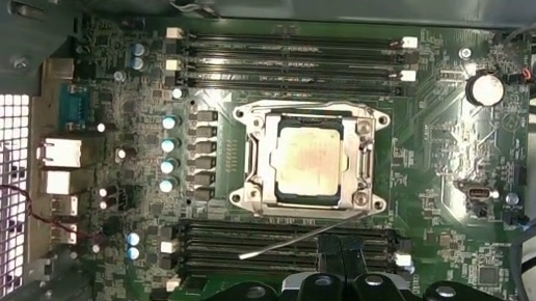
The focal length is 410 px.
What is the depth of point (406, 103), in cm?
27.0
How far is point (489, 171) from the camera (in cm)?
27.0
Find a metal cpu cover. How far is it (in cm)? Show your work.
Pixel: (310, 148)
Endpoints: (246, 155), (373, 162)
Span in the image = sqrt((373 - 246)^2 + (162 - 155)^2) = 127 px
Real span ≈ 8.2 cm
Depth = focal length * real span / span in the image = 410 * 8.2 / 127 = 26.5 cm
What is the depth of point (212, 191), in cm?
27.1
